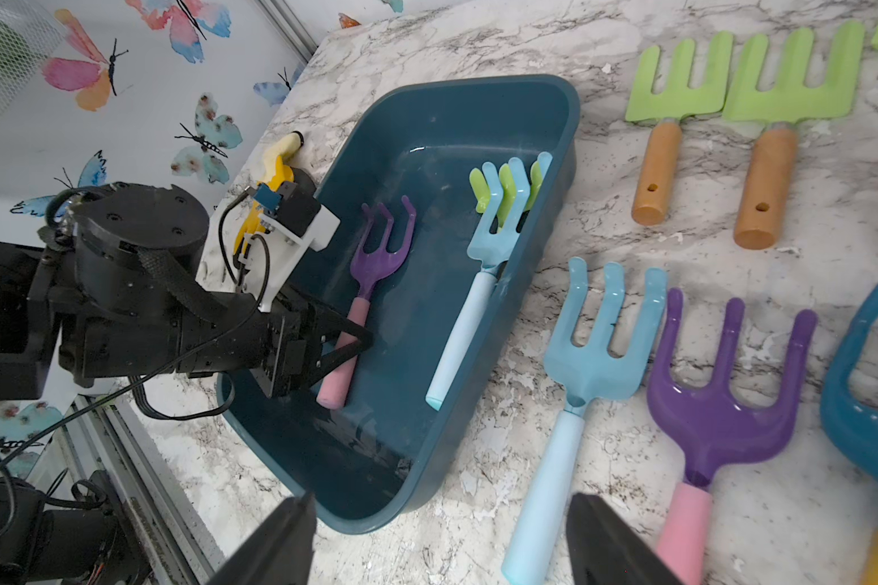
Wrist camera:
Operator: Are the gripper fingertips closer than 50 cm to the dark teal storage box at (565,146)?
[a] No
[b] Yes
Robot: [b] Yes
Operator: What is the fingertip distance to the purple hand rake at (381,255)?
[a] 16 cm
[b] 33 cm
Robot: [b] 33 cm
Operator: how far ahead of the gripper tips is the light blue rake at (487,247) along its axis
[a] 43 cm
[b] 24 cm
[c] 14 cm
[d] 77 cm
Robot: [b] 24 cm
Operator: What's the left-right separation from the fingertips to the light blue rake at (487,247)?
[a] 5 cm to the left
[b] 5 cm to the right
Robot: [b] 5 cm to the right
